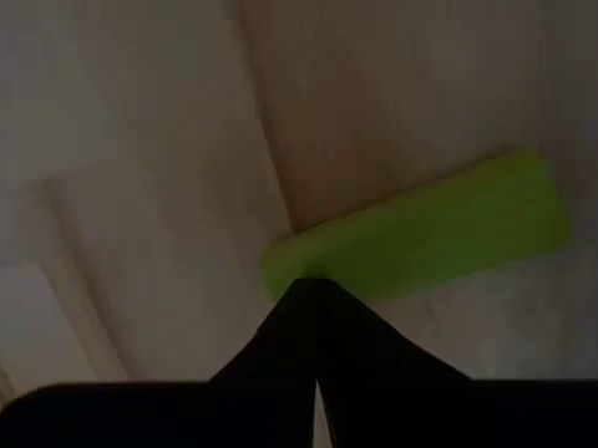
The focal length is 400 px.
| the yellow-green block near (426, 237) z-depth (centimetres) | 10.7 |
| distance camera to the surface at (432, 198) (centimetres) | 10.5 |
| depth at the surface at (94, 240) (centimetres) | 13.2 |
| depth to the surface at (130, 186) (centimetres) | 12.4 |
